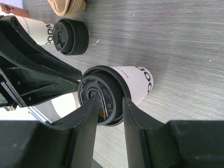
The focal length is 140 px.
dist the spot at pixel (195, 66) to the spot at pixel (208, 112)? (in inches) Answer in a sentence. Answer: The distance from the spot at pixel (195, 66) to the spot at pixel (208, 112) is 3.0 in.
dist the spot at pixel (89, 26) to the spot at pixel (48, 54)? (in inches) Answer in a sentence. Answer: The distance from the spot at pixel (89, 26) to the spot at pixel (48, 54) is 6.8 in.
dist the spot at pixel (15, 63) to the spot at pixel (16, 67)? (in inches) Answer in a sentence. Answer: The distance from the spot at pixel (15, 63) to the spot at pixel (16, 67) is 0.6 in.
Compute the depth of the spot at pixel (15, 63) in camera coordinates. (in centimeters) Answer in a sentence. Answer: The z-distance from the camera to the spot at pixel (15, 63) is 14.7 cm.
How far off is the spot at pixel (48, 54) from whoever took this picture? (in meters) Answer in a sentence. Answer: From the lens, the spot at pixel (48, 54) is about 0.199 m away.
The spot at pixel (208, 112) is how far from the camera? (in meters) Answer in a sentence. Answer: In camera coordinates, the spot at pixel (208, 112) has a depth of 0.215 m.
